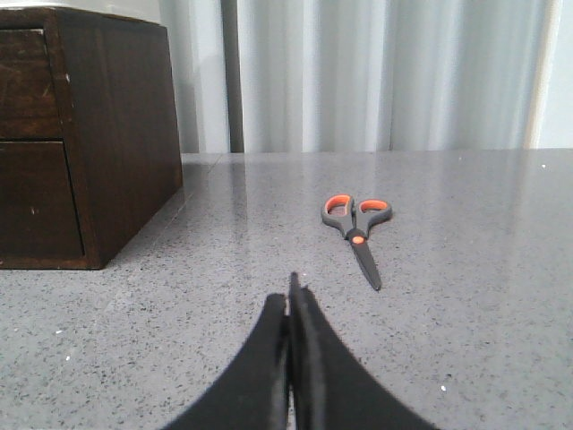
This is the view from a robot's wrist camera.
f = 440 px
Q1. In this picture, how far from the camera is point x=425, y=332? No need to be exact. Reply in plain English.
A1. Point x=425, y=332 is at a depth of 0.29 m.

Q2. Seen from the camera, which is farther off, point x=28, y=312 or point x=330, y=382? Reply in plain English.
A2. As for point x=28, y=312 and point x=330, y=382, the farther away is point x=28, y=312.

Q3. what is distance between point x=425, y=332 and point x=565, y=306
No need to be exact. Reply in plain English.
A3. Taking depth into account, point x=425, y=332 and point x=565, y=306 are 0.11 m apart.

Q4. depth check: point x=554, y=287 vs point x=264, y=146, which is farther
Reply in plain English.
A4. Between point x=264, y=146 and point x=554, y=287, the one that lies farther from the camera is point x=264, y=146.

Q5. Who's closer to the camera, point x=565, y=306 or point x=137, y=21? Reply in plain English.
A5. Of the two, point x=565, y=306 and point x=137, y=21, the one nearest the camera is point x=565, y=306.

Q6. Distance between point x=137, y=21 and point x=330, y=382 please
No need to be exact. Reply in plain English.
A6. Measured point to point, point x=137, y=21 and point x=330, y=382 are 0.46 m apart.

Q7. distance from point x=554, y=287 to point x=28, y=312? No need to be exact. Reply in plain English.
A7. distance from point x=554, y=287 to point x=28, y=312 is roughly 0.40 m

